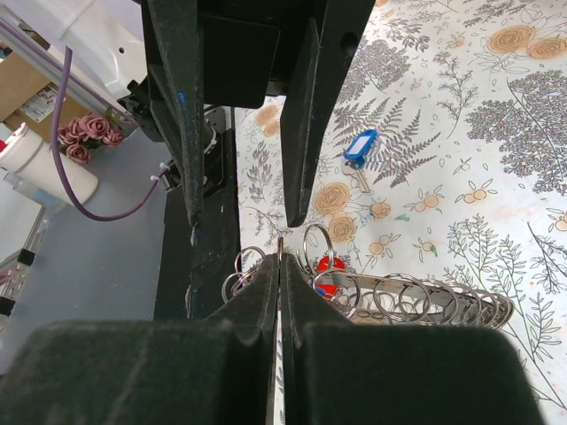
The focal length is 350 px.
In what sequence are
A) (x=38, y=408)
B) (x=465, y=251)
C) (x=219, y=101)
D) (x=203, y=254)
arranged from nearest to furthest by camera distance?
(x=38, y=408) → (x=219, y=101) → (x=465, y=251) → (x=203, y=254)

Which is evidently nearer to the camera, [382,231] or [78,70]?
[382,231]

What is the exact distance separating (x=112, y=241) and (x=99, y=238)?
4.6 centimetres

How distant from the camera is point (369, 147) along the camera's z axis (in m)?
0.36

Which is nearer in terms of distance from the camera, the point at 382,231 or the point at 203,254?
the point at 382,231

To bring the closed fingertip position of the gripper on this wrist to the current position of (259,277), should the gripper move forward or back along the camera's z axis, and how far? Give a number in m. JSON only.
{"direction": "back", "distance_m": 0.038}

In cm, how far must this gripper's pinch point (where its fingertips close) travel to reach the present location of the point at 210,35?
10.7

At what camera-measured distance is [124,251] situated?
52.2cm

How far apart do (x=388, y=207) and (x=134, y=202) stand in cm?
44.7

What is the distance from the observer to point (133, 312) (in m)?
0.43

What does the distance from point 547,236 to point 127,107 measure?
1.500ft

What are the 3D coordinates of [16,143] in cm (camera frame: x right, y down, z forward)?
(-46.6, -12.6, 59.9)

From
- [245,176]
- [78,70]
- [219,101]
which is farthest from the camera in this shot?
[78,70]

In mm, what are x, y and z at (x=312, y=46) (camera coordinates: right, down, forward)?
(12, -70, 142)

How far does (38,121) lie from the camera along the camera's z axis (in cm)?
88.4

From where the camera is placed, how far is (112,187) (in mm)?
675

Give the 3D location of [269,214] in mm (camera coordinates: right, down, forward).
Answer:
(-16, -2, 390)

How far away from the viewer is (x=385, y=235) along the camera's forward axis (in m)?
0.30

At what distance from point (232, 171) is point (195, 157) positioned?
0.35 metres

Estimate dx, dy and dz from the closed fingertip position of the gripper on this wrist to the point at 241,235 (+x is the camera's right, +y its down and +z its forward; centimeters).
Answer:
(-4.7, 0.3, 24.7)

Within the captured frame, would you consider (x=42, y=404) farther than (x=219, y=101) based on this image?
No

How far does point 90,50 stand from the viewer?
38.8 cm

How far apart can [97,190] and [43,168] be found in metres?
0.10

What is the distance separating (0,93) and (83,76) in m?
0.26

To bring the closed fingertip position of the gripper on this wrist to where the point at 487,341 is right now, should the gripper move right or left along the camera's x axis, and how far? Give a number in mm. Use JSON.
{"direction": "right", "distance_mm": 20}

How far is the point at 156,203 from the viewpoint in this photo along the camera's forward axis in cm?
54.6

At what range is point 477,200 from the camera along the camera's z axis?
0.27 metres
